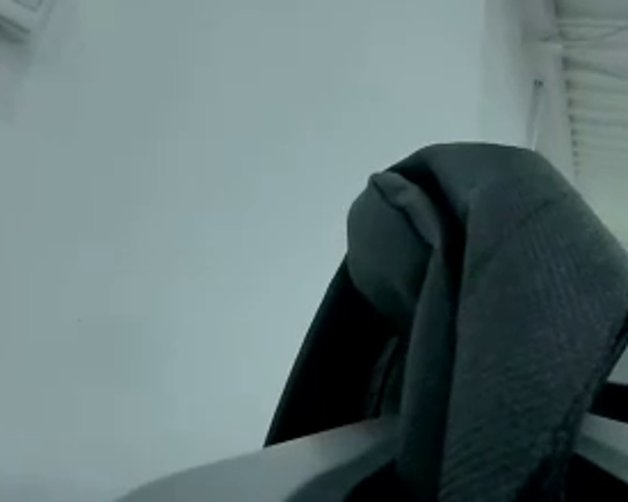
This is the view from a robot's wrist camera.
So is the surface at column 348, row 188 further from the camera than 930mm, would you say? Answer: no
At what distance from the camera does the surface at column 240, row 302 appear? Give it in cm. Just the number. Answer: 54.6
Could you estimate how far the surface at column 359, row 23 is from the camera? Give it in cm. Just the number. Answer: 59.8
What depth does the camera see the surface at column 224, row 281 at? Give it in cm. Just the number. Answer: 52.4
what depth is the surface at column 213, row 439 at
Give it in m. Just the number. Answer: 0.526
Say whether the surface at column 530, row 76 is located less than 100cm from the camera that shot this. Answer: no
